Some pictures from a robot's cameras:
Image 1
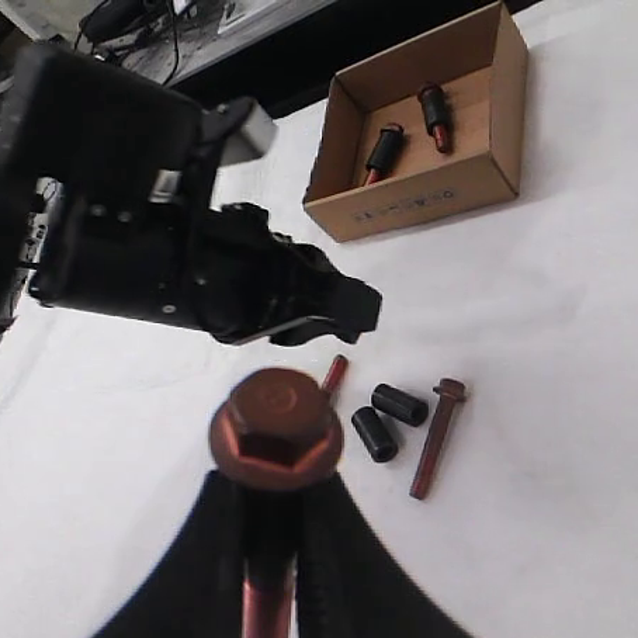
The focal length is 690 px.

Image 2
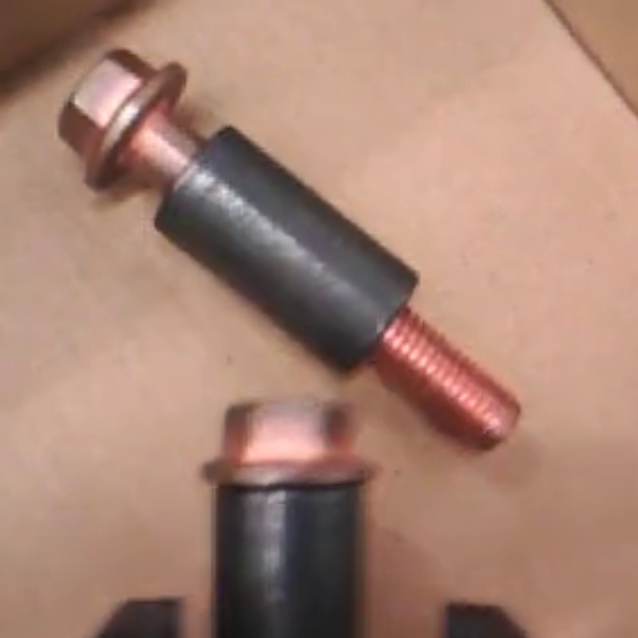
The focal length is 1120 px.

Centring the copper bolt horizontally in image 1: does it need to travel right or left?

left

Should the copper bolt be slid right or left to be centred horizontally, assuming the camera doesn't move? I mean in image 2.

right

